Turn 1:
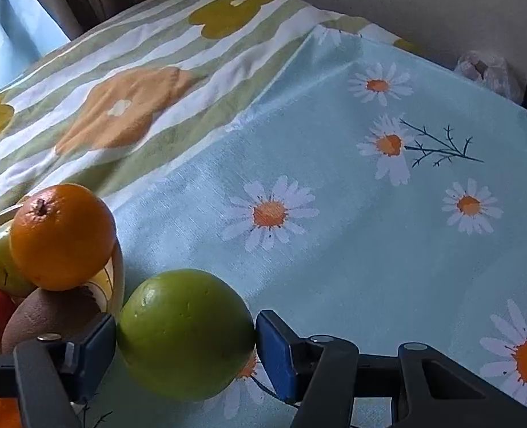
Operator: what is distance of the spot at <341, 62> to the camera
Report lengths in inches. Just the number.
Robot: 14.6
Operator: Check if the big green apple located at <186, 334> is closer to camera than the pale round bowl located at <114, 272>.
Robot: Yes
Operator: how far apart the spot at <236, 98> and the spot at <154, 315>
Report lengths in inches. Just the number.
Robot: 23.0
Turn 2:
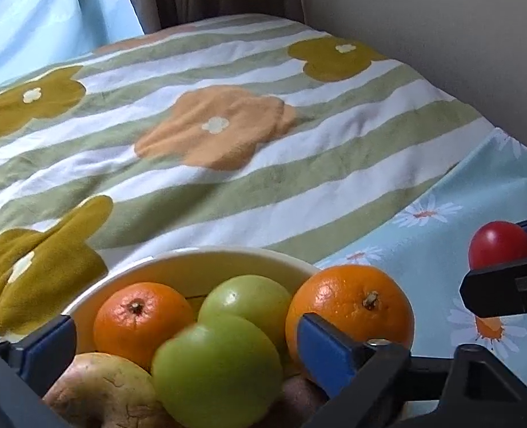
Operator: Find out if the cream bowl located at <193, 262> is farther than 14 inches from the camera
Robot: No
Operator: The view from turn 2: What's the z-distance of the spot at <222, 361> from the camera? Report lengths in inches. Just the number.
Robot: 6.1
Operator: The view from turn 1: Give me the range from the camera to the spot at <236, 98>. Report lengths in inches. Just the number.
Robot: 26.8
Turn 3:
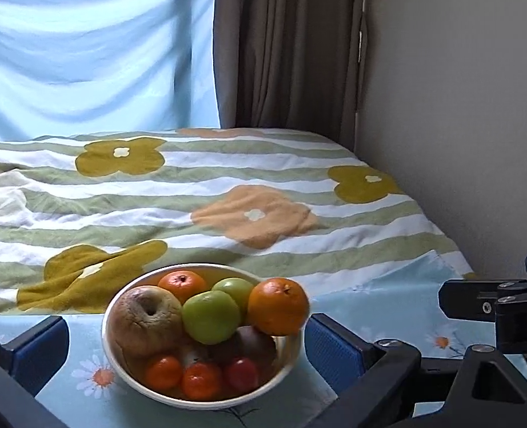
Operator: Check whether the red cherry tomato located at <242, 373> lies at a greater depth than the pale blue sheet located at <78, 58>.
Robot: No
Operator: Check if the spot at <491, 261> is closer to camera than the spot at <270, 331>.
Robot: No
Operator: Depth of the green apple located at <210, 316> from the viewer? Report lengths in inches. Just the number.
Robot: 14.9
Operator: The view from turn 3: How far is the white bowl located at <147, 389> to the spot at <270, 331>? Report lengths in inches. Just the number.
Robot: 5.1
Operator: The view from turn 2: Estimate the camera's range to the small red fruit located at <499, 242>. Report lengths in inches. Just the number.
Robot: 5.8
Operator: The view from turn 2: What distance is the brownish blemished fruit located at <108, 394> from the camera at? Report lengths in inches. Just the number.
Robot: 6.3
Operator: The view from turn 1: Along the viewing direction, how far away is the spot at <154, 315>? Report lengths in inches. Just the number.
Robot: 5.6
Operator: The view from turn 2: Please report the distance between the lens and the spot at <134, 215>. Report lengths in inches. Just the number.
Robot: 22.3
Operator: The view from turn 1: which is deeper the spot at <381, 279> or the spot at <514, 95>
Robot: spot at <514, 95>
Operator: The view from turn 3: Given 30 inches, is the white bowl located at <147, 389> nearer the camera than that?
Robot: Yes
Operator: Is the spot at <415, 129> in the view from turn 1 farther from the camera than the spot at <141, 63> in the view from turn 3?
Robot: No
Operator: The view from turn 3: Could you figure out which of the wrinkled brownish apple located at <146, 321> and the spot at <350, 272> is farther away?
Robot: spot at <350, 272>
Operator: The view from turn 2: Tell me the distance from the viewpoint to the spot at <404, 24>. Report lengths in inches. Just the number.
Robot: 39.4
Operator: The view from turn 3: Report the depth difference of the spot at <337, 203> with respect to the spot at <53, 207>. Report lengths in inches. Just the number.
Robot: 6.3
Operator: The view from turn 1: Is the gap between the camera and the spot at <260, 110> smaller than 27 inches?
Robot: Yes
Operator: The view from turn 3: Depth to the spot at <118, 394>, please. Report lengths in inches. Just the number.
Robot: 14.3
